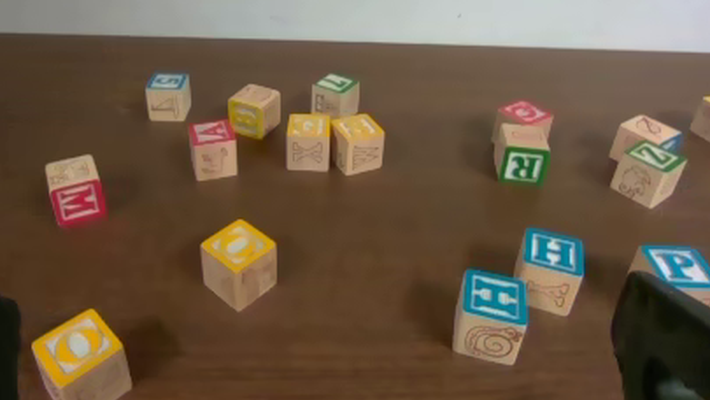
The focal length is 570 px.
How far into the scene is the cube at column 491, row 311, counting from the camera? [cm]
Around 27.0 centimeters
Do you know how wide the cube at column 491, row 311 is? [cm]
Around 3.2 centimeters
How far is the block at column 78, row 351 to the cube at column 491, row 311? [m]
Around 0.190 meters
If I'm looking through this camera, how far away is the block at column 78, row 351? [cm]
Around 24.9 centimeters
